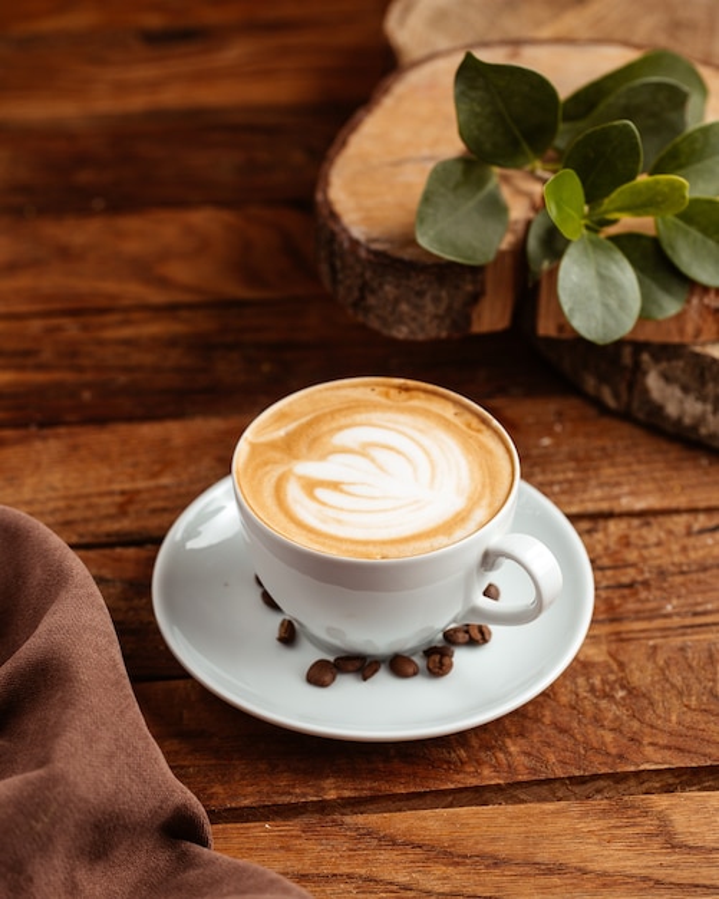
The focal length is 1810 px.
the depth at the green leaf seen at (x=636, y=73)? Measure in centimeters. 78.3
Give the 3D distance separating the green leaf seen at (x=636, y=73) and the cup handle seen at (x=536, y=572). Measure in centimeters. 28.6
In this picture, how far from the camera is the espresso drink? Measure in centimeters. 61.9
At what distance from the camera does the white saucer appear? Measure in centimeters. 59.9
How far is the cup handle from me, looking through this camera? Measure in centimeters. 59.0
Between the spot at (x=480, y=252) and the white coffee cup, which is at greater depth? spot at (x=480, y=252)
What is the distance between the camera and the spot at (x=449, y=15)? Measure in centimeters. 99.1
